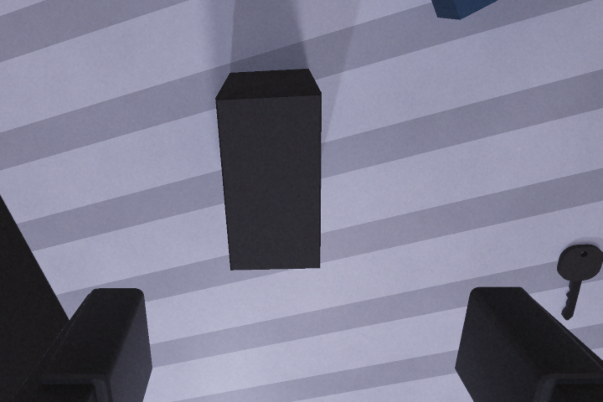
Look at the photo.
What's the planar correction from the current tool axis to the box at (271, 168)?
0.3 cm to the left, then 0.0 cm up.
Pixel (535, 87) is the target. How far do I shift sideways and vertically to align?
13.8 cm to the right, then 2.5 cm up.
left or right for the key at (578, 271)
Right.
In the hand cam, gripper up or down to aim squarely at pixel (257, 363)?
Down.
